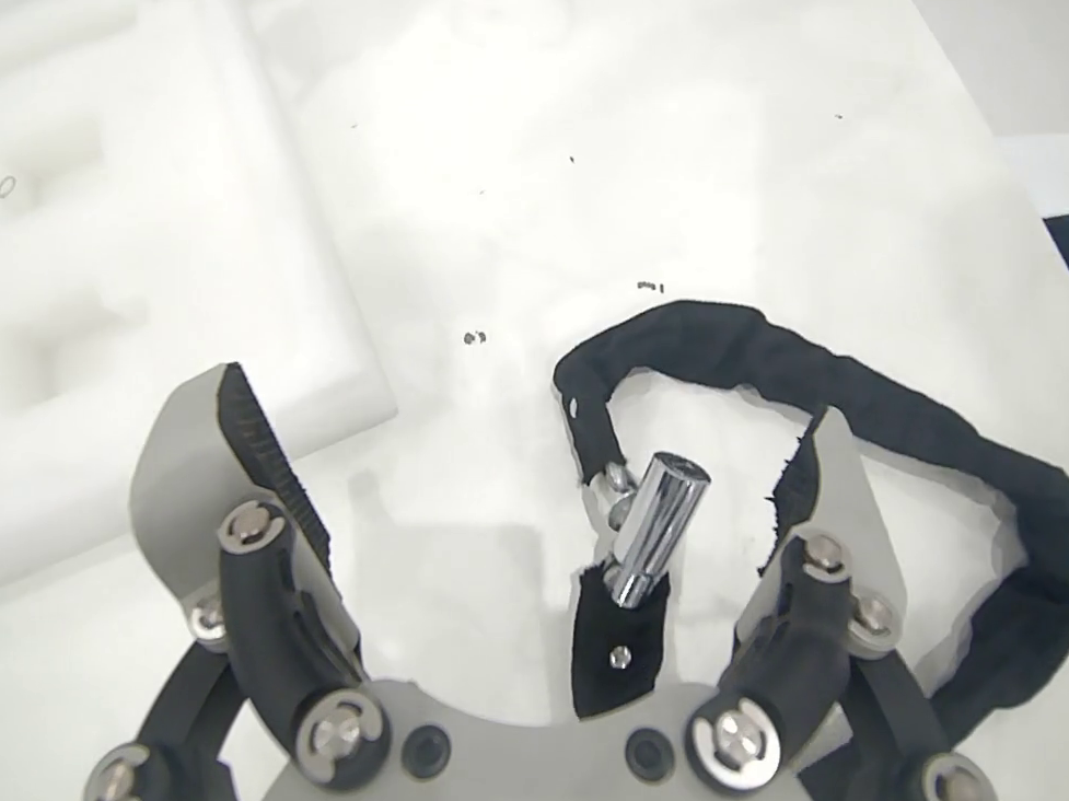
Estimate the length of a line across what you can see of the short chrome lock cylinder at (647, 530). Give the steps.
Actual span ≈ 1.7 cm
Opposite edges: (623, 518), (676, 545)
Span in the image = √((676 − 623)² + (545 − 518)²) = 59 px
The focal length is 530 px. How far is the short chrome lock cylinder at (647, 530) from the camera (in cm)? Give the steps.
Distance from the camera = focal length × actual span ÷ span in the image = 530 × 1.7 ÷ 59 = 15.3 cm
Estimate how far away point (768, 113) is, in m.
0.27
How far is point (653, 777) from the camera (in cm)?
5.7
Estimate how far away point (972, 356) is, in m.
0.22
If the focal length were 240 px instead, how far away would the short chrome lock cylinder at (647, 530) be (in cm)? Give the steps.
Distance from the camera = focal length × actual span ÷ span in the image = 240 × 1.7 ÷ 59 = 6.9 cm
